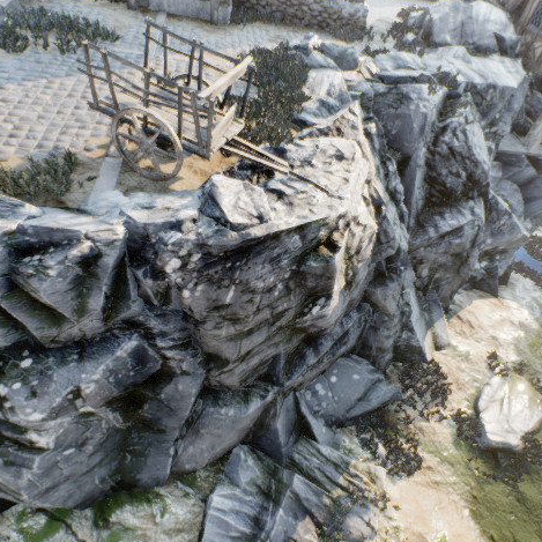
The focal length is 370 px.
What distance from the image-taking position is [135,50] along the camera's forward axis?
9.89 m

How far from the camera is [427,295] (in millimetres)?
13661

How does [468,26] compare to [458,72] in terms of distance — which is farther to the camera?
[468,26]

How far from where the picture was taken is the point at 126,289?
18.4 feet

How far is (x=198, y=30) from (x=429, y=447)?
15136mm

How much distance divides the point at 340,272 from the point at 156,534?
714 cm

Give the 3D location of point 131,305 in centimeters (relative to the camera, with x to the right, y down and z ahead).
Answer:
(-212, 53, 569)

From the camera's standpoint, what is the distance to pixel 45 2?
37.0ft

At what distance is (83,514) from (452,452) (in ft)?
34.7

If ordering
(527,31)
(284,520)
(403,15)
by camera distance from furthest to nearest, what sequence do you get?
1. (403,15)
2. (527,31)
3. (284,520)

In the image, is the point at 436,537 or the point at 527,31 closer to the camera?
the point at 436,537

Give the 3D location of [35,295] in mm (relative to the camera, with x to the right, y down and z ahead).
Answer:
(-3127, 322, 5007)

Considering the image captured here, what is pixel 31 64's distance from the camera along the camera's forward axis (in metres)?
8.46

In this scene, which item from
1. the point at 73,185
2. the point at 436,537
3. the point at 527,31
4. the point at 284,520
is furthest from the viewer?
the point at 527,31

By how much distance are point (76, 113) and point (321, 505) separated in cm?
1063

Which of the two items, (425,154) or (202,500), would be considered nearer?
(202,500)

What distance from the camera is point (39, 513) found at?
323 inches

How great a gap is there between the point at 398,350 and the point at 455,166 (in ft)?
21.0

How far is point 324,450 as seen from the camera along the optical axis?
411 inches

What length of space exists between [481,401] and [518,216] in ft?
33.1

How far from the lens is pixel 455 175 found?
12.3 m

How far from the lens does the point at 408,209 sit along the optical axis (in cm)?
1113

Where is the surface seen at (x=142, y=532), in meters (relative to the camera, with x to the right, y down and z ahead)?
(-2.83, 5.79, 8.27)
